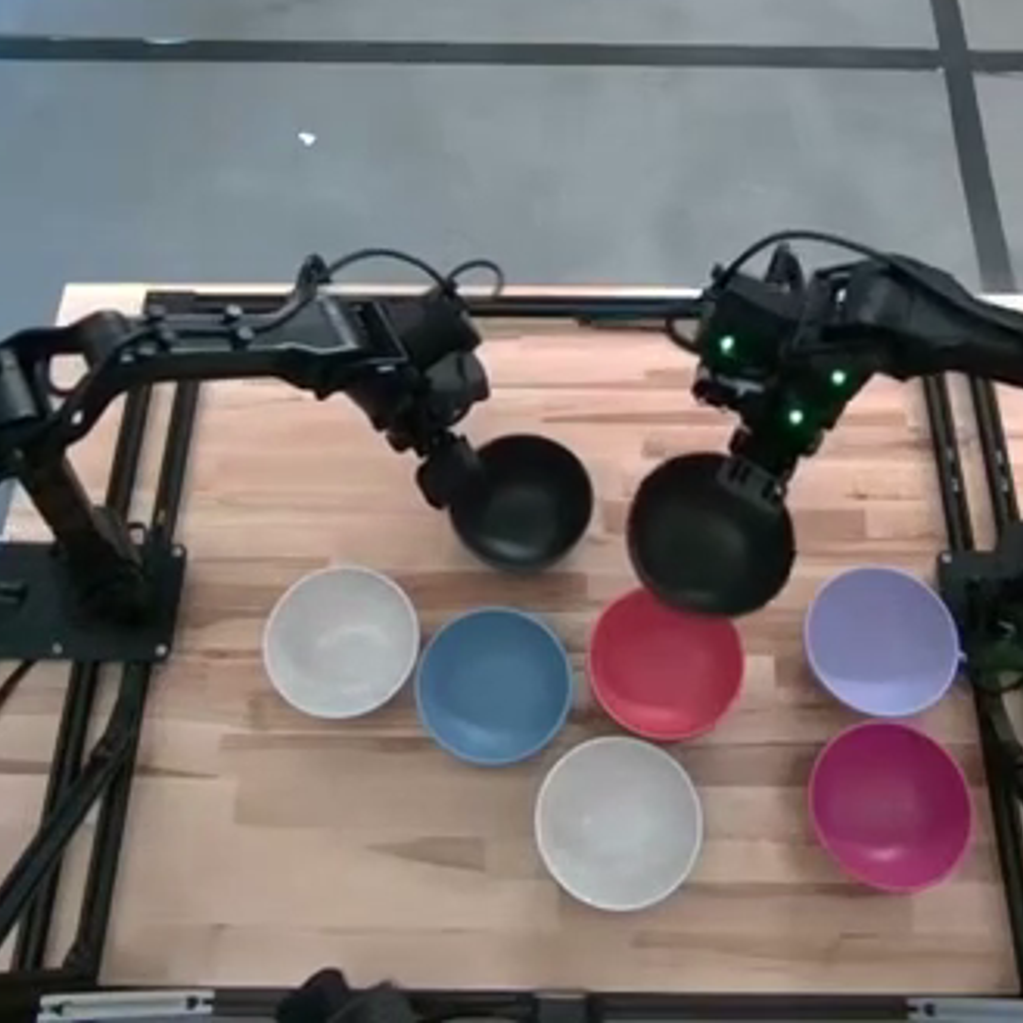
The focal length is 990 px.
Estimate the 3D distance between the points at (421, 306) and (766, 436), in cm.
31.9
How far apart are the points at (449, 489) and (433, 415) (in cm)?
7.9
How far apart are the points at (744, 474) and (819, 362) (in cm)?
12.4
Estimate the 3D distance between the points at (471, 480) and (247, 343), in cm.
25.6
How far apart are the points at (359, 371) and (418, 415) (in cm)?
11.8
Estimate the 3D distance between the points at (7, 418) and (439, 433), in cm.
39.6
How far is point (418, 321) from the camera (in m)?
0.871
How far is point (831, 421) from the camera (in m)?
0.759
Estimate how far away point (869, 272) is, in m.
0.668
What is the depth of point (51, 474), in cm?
76.8
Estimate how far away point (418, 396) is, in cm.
92.9
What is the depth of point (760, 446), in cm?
81.3
